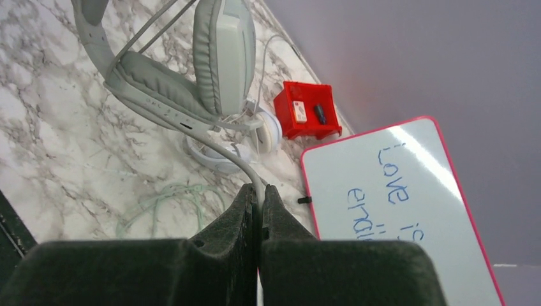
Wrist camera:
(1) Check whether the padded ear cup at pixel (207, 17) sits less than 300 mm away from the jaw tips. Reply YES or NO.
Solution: YES
